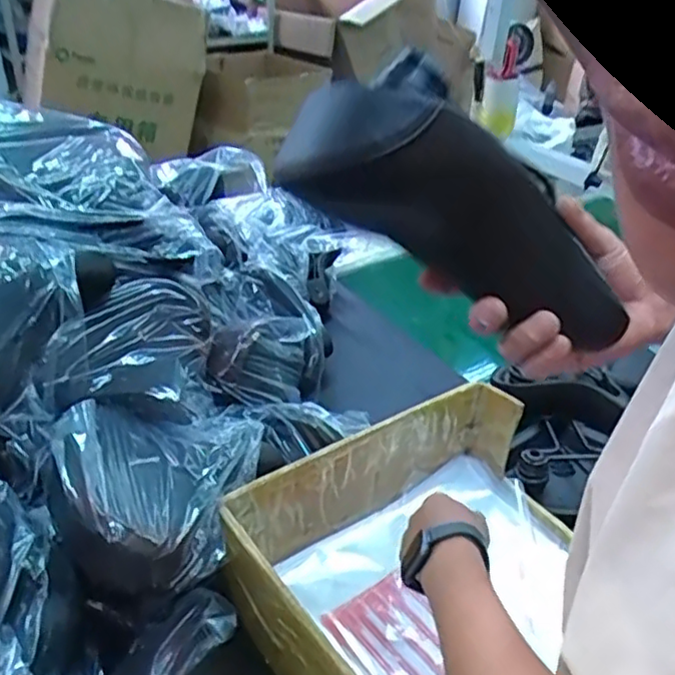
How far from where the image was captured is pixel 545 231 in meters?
0.43

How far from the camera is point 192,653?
616 mm

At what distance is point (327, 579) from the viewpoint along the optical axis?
2.638ft

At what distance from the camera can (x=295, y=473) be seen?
0.74m

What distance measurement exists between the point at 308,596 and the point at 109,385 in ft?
1.14

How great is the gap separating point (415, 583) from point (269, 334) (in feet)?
1.49

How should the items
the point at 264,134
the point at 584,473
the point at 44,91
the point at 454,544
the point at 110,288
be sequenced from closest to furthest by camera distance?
1. the point at 454,544
2. the point at 110,288
3. the point at 584,473
4. the point at 44,91
5. the point at 264,134

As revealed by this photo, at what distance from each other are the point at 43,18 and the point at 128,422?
75.50 inches

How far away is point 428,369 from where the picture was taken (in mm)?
1623

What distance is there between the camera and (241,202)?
118.1 centimetres

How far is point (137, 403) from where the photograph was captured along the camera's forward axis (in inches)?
30.37

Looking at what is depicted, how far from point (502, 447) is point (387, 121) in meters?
0.63

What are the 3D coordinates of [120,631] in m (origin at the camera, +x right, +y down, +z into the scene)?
(-0.252, 0.341, 0.759)

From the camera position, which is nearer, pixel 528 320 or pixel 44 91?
pixel 528 320

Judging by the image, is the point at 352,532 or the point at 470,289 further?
the point at 352,532

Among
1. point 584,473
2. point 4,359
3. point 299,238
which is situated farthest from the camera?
point 299,238

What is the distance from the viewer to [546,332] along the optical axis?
1.416 ft

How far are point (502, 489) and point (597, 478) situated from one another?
1.758ft

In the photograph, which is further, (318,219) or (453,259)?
(318,219)

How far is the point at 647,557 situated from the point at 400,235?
219mm

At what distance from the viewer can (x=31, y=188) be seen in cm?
78.6

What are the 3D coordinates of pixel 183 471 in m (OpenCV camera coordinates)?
(-0.166, 0.145, 0.707)

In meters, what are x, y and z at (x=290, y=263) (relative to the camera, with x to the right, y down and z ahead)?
(-0.095, -0.150, 1.337)
